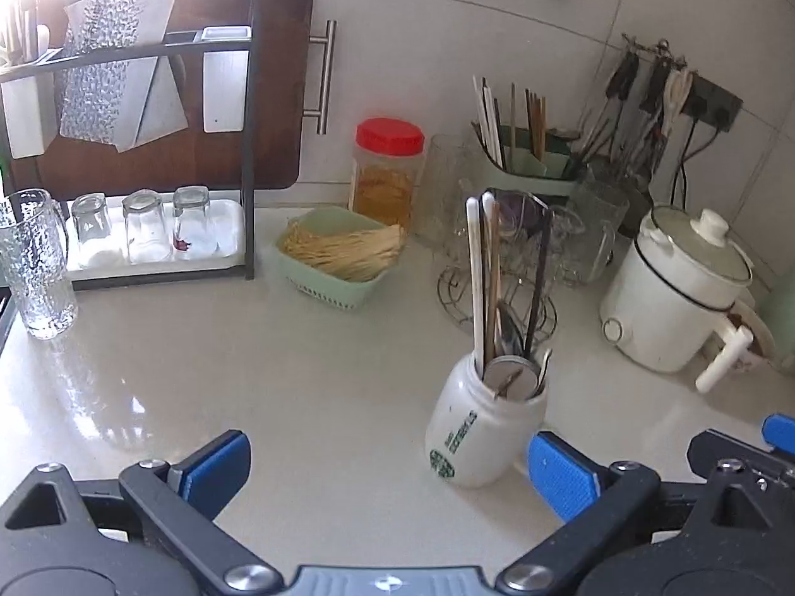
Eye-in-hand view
- In comparison with the red-lidded jar seen at (389, 145), is the white electric pot seen at (681, 276) positioned left or right in the photo?
- right
- Is the red-lidded jar seen at (389, 145) more than 0.05 meters wide?
- yes
- To get to the red-lidded jar seen at (389, 145), what vertical direction in the photo does the white electric pot seen at (681, 276) need to move in?
- up
